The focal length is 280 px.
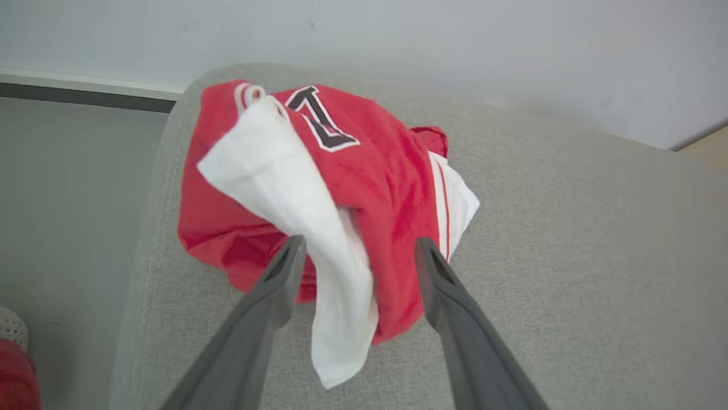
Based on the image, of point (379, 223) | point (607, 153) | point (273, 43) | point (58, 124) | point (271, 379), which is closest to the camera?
point (379, 223)

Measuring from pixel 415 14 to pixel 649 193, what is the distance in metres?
0.391

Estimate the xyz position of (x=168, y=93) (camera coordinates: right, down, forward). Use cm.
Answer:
(-37.2, -25.5, 52.3)

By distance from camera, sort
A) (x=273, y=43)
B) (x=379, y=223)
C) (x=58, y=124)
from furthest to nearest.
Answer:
(x=58, y=124), (x=273, y=43), (x=379, y=223)

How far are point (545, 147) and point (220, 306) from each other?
1.134 feet

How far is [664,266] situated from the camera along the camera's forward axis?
0.829ft

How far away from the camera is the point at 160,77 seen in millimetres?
493

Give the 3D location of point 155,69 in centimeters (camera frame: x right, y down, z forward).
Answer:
(-36.6, -27.9, 47.9)

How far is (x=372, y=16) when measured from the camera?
0.409 metres

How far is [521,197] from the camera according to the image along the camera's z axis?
24.9 cm

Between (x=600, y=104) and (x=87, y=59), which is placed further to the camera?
(x=600, y=104)

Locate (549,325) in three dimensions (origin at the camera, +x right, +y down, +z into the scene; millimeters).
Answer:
(138, 72, 200)

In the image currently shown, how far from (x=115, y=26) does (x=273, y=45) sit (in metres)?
0.242

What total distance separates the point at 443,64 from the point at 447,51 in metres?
0.023

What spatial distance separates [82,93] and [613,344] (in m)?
0.856

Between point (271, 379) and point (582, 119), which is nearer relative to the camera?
point (271, 379)

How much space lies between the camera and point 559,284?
0.217 metres

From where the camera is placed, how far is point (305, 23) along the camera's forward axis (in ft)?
1.369

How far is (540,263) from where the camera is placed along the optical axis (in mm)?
221

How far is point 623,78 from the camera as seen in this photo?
488 mm

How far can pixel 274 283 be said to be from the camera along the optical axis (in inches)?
3.27

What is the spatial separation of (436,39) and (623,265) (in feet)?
1.337

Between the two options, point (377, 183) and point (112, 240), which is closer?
point (377, 183)
